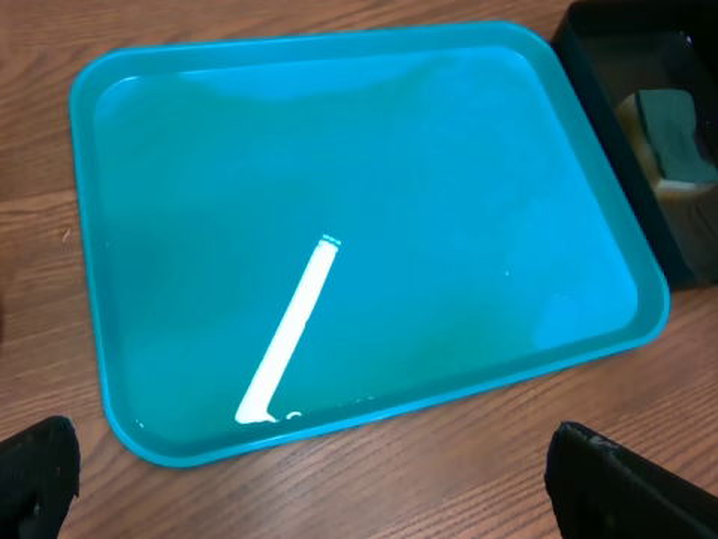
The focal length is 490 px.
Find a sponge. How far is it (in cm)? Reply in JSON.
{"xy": [670, 135], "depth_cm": 40.5}
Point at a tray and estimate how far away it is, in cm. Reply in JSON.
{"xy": [715, 225], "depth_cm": 41.2}
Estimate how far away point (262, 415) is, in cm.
30.5
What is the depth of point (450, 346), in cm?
34.0
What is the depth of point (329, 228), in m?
0.357
